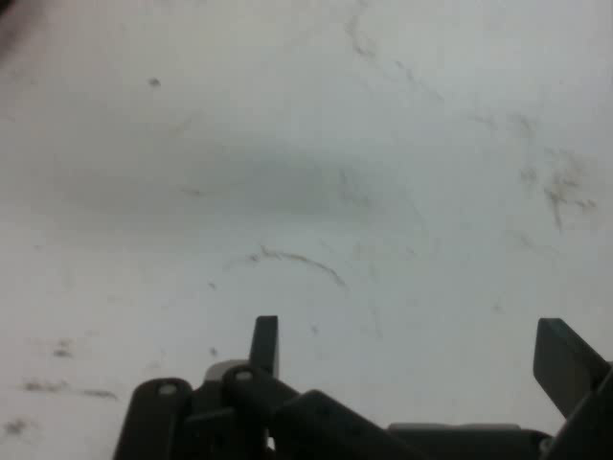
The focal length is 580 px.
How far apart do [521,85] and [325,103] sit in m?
0.11

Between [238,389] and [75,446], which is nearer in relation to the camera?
[238,389]

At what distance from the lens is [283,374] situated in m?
0.31

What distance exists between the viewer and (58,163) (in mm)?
311

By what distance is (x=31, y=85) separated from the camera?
0.31 m

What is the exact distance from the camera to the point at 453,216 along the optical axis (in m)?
0.33

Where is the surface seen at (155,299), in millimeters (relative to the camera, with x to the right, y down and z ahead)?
(-81, 38, 310)

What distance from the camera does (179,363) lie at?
309 mm

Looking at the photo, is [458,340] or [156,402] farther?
[458,340]

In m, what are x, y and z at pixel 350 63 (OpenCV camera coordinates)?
(0.024, -0.092, 0.324)

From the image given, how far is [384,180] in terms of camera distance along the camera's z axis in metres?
0.32

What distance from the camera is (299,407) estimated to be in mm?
109

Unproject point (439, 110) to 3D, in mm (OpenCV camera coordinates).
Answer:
(74, -67, 327)

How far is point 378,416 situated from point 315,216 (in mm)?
115

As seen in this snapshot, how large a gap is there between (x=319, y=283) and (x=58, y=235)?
140 mm

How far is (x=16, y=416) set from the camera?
30.1 centimetres

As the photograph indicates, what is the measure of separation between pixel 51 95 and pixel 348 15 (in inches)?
6.57

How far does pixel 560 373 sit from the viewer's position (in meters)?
0.15

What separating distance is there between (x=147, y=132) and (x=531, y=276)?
22.6cm

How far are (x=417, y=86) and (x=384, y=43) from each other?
30 millimetres
